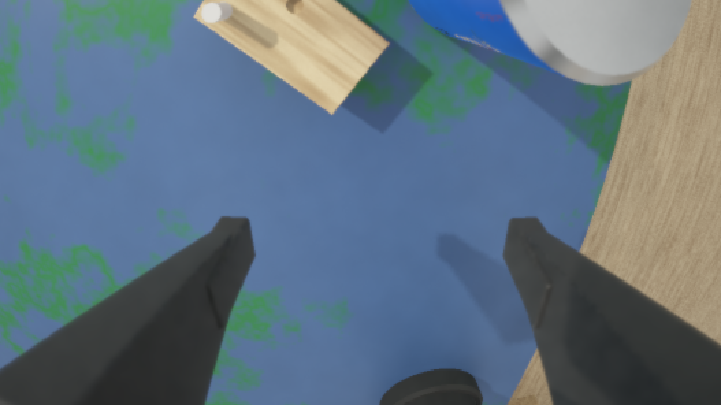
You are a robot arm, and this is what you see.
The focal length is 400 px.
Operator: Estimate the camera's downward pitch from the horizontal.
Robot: 61°
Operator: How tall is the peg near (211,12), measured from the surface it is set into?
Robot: 2.1 centimetres
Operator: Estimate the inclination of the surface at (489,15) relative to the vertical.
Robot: 0°
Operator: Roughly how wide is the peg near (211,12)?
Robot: 0.7 centimetres
